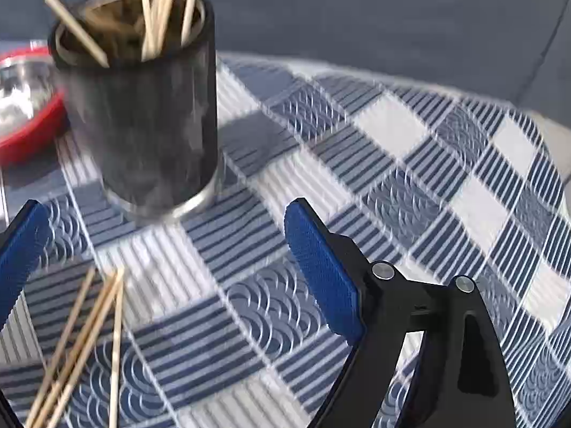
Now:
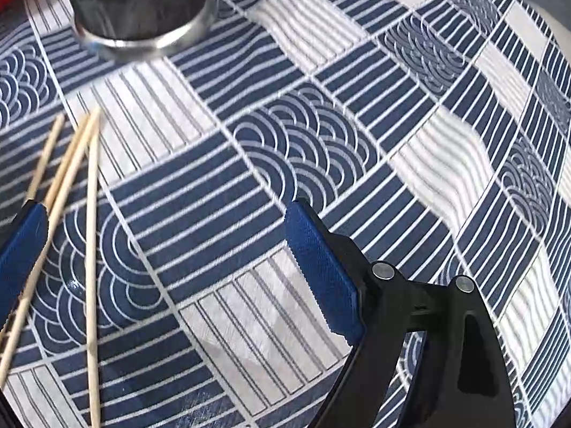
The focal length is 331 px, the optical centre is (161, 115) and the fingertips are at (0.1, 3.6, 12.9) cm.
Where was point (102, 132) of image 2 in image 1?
[126, 286]
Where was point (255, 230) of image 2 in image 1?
[237, 363]
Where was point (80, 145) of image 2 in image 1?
[109, 295]
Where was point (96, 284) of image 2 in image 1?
[118, 394]
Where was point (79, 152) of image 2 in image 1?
[108, 300]
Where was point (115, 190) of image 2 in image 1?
[135, 332]
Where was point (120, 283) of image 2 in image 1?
[135, 396]
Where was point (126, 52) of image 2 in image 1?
[146, 216]
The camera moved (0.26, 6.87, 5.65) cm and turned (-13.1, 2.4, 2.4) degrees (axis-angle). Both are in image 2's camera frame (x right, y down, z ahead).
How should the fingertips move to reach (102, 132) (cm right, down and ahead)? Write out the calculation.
Match in image 1: (126, 286)
Lens distortion: too large to triangulate
Depth ≈ 20.1 cm
Right of the camera = (x - centre x) · depth / focal length = (102 - 161) · 20.1 / 331 = -3.6 cm
Down from the camera = (y - centre y) · depth / focal length = (132 - 115) · 20.1 / 331 = 1.0 cm
Offset = (right, down, depth) - fingertips = (-3.6, 1.0, 20.1) - (0.1, 3.6, 12.9) = (-3.7, -2.6, 7.2) cm
Between the fingers? no
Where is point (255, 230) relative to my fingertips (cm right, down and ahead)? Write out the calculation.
Match in image 1: (237, 363)
Lens distortion: too large to triangulate
Depth ≈ 15.7 cm
Right of the camera ≈ 4.8 cm
Down from the camera ≈ 5.9 cm
Offset = (right, down, depth) - fingertips = (4.8, 5.9, 15.7) - (0.1, 3.6, 12.9) = (4.7, 2.3, 2.8) cm
Between the fingers? no
